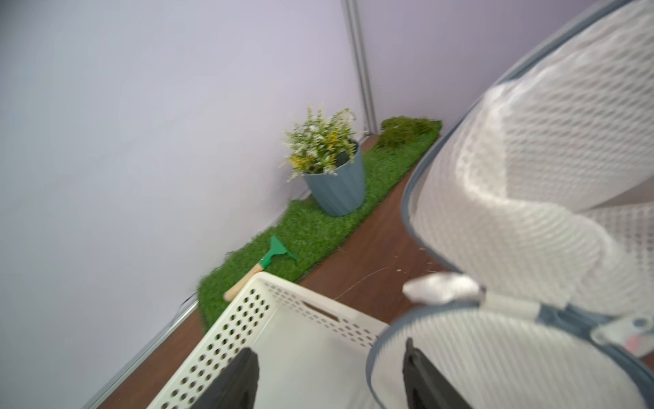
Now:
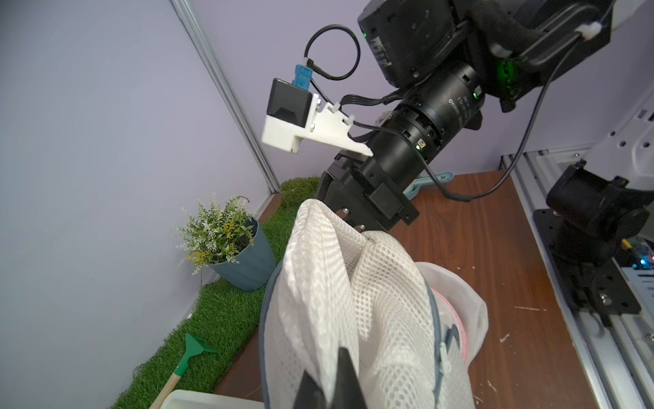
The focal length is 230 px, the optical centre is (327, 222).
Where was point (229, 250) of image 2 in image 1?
[328, 161]
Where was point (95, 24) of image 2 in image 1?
out of view
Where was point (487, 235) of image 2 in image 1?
out of view
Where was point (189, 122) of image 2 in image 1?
[309, 29]
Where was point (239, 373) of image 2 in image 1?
[314, 284]
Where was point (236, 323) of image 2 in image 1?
[318, 239]
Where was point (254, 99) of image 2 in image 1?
[378, 11]
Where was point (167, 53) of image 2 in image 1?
out of view
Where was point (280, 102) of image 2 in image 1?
moved
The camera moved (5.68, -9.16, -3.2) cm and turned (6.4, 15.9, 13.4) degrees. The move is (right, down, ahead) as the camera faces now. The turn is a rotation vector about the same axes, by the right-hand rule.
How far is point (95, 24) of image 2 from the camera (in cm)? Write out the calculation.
Same point in image 1: out of view, so can't triangulate
Depth by eye ≈ 40.1 cm
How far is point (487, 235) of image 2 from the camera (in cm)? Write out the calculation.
Same point in image 1: out of view, so can't triangulate
Depth by eye ≈ 45.6 cm
